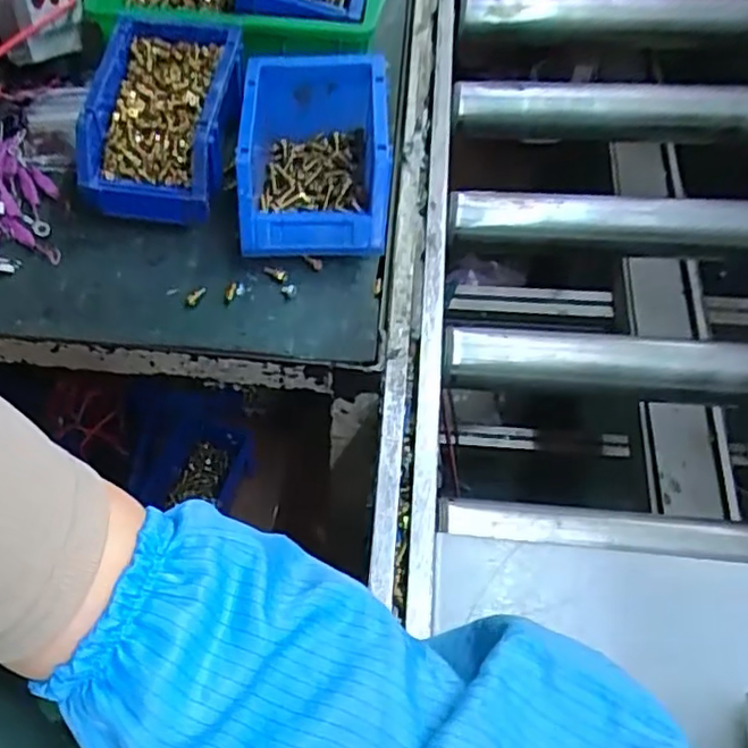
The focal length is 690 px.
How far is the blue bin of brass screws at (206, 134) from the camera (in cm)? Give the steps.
Edge pixels: (158, 22), (158, 224)
Physical size ≈ 16.5 cm
Size in the image = 224 - 22 = 202 px
Depth = focal length * physical size / size in the image = 690 * 16.5 / 202 = 56.4 cm
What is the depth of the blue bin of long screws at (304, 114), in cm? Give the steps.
Edge pixels: (322, 55), (320, 257)
Physical size ≈ 15.6 cm
Size in the image = sqrt((322 - 320)^2 + (257 - 55)^2) = 202 px
Depth = focal length * physical size / size in the image = 690 * 15.6 / 202 = 53.3 cm
